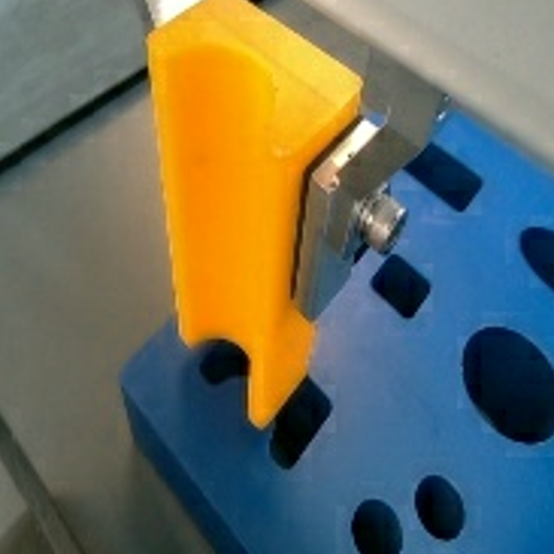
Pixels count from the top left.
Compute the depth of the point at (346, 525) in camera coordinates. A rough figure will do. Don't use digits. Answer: one hundred seventy-four millimetres
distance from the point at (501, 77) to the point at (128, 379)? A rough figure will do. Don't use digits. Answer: one hundred sixty-two millimetres
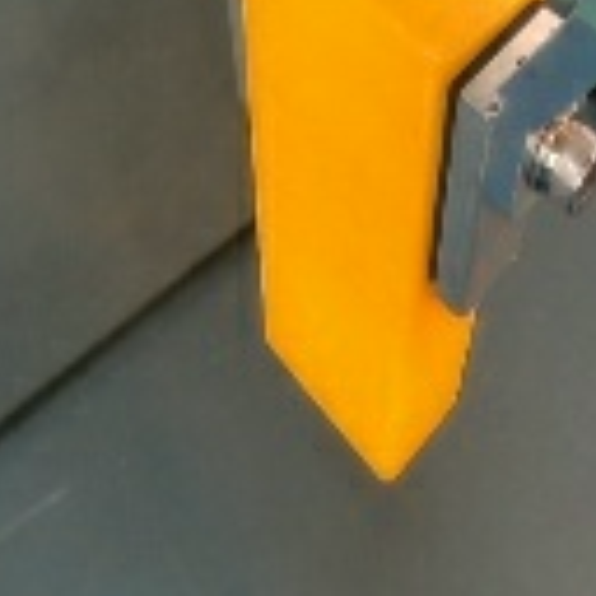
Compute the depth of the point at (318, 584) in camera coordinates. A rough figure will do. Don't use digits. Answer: two hundred thirty-eight millimetres
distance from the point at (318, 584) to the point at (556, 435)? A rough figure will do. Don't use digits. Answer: ninety-six millimetres
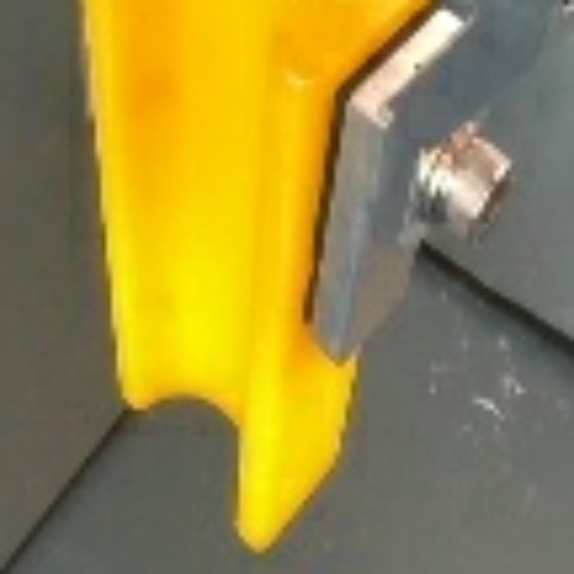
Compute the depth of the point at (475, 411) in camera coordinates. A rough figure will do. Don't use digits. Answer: three hundred ninety-nine millimetres
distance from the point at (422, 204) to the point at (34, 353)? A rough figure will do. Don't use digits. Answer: two hundred sixty-six millimetres
